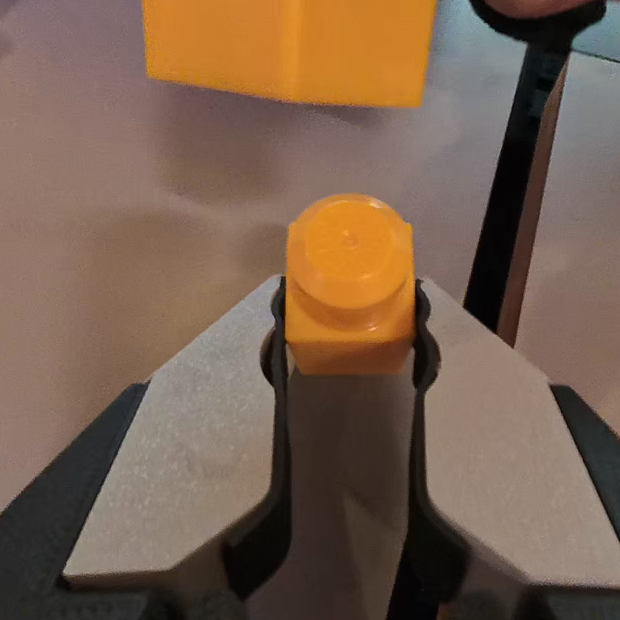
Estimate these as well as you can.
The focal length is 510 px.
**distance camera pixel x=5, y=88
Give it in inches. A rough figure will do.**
Pixel x=5, y=88 appears at a camera distance of 9 in.

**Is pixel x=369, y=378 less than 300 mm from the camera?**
Yes.

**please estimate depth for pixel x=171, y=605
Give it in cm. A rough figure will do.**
Pixel x=171, y=605 is at a depth of 6 cm.

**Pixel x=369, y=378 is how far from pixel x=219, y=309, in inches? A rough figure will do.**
Between pixel x=219, y=309 and pixel x=369, y=378, the distance is 2 in.

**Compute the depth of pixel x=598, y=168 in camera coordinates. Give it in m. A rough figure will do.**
The z-distance from the camera to pixel x=598, y=168 is 0.21 m.

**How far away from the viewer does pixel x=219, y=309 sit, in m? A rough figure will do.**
Pixel x=219, y=309 is at a depth of 0.18 m.

